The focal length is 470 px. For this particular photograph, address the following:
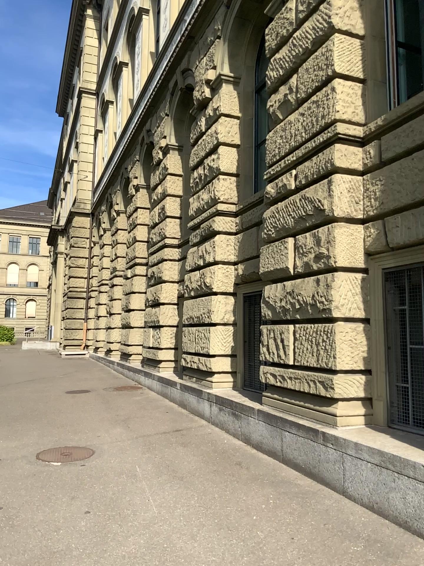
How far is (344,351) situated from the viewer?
4.73 m

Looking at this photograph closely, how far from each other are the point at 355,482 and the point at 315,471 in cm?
51

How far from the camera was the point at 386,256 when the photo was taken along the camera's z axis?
15.0 feet

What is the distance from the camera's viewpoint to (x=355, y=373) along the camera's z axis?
15.3 ft

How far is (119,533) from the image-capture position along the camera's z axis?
343 centimetres

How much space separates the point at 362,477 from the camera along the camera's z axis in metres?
3.92

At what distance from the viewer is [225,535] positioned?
3.43 m

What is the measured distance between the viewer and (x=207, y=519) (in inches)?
144

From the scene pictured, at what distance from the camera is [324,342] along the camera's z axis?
15.8 ft

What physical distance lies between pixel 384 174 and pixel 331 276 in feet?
3.65

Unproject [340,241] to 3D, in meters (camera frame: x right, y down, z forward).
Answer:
(1.33, -0.37, 4.87)

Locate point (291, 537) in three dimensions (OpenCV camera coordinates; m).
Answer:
(0.59, 1.92, 3.49)

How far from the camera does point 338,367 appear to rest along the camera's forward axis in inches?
186

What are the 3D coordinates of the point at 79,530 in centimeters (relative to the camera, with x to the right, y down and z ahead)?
(-95, 184, 342)
